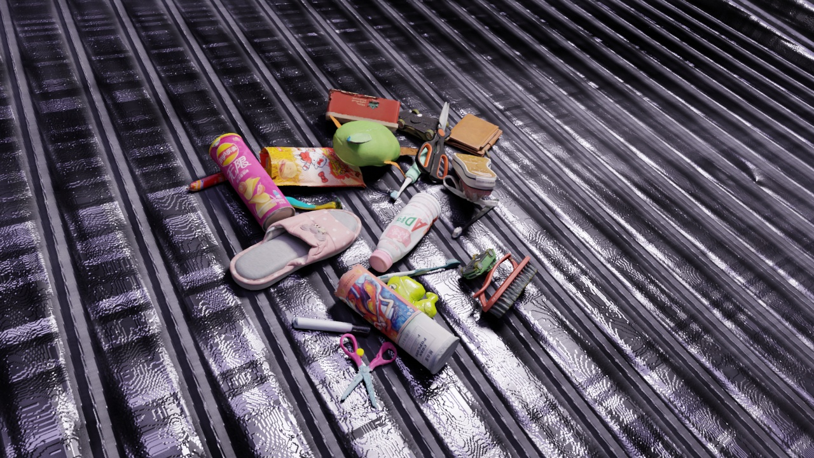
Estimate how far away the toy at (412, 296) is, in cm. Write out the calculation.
Opposite edges: (389, 278), (437, 311)
Physical size across the line of sight ≈ 10.2 cm
Apparent size = sqrt((437 - 389)^2 + (311 - 278)^2) = 58 px
Focal length ≈ 580 px
Depth = focal length * physical size / apparent size = 580 * 10.2 / 58 = 102.0 cm
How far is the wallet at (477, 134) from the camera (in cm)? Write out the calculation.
Opposite edges: (454, 126), (494, 144)
Physical size across the line of sight ≈ 10.8 cm
Apparent size = sqrt((494 - 454)^2 + (144 - 126)^2) = 44 px
Depth = focal length * physical size / apparent size = 580 * 10.8 / 44 = 142.4 cm
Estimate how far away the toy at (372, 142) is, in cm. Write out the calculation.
Opposite edges: (328, 115), (406, 176)
Physical size across the line of sight ≈ 21.3 cm
Apparent size = sqrt((406 - 328)^2 + (176 - 115)^2) = 99 px
Depth = focal length * physical size / apparent size = 580 * 21.3 / 99 = 124.8 cm
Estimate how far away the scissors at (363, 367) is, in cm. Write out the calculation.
Opposite edges: (344, 334), (344, 401)
Physical size across the line of sight ≈ 10.6 cm
Apparent size = 401 - 334 = 67 px
Depth = focal length * physical size / apparent size = 580 * 10.6 / 67 = 91.8 cm
